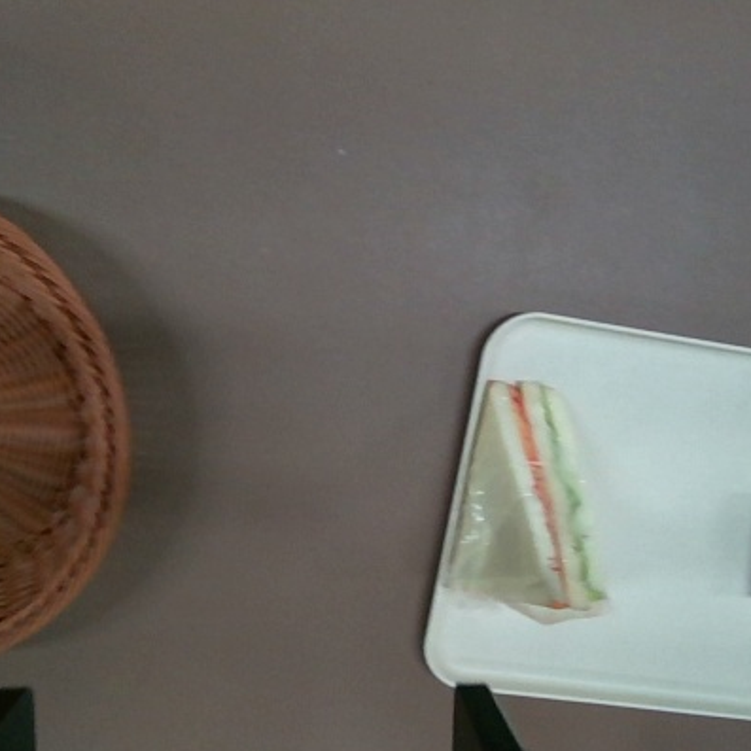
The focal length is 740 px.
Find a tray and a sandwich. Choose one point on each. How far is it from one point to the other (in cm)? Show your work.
Tray: pixel (693, 428), depth ≈ 49.5 cm
Sandwich: pixel (521, 551), depth ≈ 43.7 cm
Offset in the image plane ≈ 14.9 cm
Depth offset = 49.5 - 43.7 = 5.8 cm
Distance = √(offset in the image plane² + depth offset²) = √(14.9² + 5.8²) = 16.0 cm
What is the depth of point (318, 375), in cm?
47.4
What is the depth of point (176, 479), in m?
0.48
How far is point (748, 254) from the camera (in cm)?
47.7
